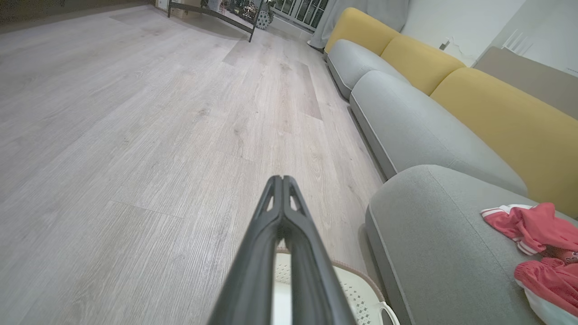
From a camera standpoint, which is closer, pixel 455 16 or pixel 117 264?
pixel 117 264

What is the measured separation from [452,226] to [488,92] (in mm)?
1344

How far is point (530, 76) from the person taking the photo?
4.459 feet

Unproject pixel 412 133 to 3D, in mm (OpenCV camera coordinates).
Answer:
(589, -101, 1027)

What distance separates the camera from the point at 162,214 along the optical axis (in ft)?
1.839

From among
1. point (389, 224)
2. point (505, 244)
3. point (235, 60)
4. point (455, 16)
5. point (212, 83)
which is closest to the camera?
point (505, 244)

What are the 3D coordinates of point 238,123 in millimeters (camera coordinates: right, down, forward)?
(-221, -143, 1002)

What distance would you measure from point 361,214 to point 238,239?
0.512 m

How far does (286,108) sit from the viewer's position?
133.1cm

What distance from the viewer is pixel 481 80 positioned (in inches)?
55.72

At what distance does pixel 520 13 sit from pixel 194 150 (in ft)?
8.282

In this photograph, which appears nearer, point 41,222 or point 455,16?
point 41,222

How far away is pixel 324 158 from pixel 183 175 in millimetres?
645

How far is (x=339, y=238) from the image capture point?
2.426 feet

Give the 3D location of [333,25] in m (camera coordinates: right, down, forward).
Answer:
(0.649, -1.827, 3.103)

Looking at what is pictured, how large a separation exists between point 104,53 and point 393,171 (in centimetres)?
146.9

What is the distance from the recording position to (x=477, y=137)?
1.170 metres

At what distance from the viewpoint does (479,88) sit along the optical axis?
1.394m

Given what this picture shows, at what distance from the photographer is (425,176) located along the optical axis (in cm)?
60.0

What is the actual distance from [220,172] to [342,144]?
773 millimetres

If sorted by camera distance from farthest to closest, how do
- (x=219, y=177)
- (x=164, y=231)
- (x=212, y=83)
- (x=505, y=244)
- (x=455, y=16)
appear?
(x=455, y=16)
(x=212, y=83)
(x=219, y=177)
(x=164, y=231)
(x=505, y=244)

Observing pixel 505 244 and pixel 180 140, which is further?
pixel 180 140

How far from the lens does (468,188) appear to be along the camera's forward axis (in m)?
0.554
